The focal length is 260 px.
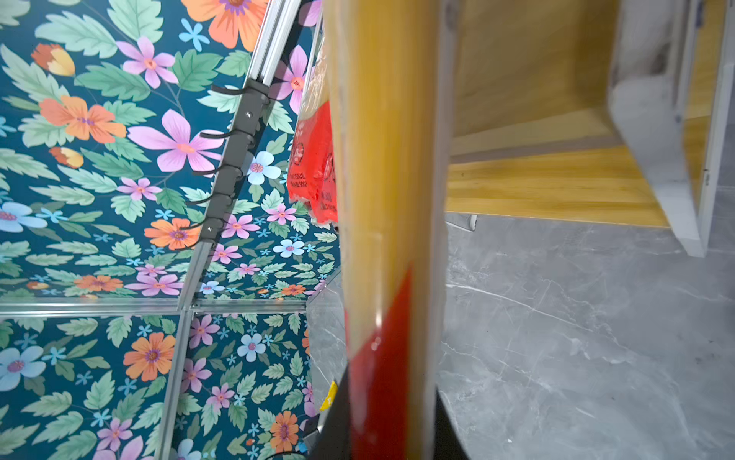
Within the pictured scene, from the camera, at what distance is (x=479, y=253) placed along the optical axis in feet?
1.585

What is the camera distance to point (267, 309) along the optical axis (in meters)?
0.981

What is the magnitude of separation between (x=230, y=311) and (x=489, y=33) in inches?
41.49

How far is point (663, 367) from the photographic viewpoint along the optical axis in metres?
0.286

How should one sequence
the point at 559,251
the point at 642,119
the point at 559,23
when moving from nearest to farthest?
1. the point at 642,119
2. the point at 559,23
3. the point at 559,251

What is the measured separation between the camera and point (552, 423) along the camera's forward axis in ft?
1.165

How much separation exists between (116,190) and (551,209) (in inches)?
27.45

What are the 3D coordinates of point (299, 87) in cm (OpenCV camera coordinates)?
(-14.4, -21.1, 42.9)

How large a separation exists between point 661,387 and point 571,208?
23.0 centimetres

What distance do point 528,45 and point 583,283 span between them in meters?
0.354

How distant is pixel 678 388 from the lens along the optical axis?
27.6 centimetres

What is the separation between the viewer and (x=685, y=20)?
0.062 meters

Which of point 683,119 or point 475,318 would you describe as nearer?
point 683,119

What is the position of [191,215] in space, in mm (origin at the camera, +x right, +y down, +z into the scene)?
(-430, -13, 569)

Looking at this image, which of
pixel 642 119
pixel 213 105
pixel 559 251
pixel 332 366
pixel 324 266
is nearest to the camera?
pixel 642 119

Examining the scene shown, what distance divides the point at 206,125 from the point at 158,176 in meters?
0.145

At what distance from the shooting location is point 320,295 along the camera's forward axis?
0.932 m

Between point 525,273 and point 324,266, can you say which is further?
point 324,266

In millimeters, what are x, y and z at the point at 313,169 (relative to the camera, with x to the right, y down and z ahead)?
(-63, -43, 227)

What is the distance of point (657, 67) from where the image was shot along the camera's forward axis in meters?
0.064

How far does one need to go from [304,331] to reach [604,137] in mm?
1122

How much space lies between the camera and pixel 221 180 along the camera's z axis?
47.5 centimetres

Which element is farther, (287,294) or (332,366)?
(287,294)
